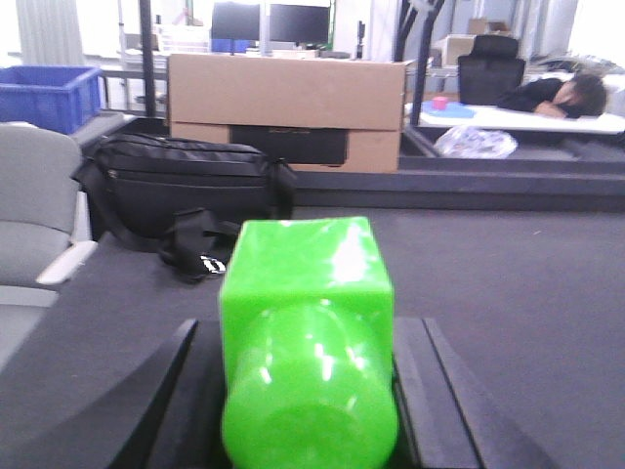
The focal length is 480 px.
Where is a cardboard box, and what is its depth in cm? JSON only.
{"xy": [305, 105], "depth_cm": 90.9}
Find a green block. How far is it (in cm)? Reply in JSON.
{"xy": [307, 295], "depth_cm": 8.5}
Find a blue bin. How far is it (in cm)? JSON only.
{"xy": [55, 98], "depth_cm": 135.1}
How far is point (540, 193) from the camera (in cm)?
98.3
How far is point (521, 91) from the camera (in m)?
2.41
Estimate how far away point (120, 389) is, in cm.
8.2
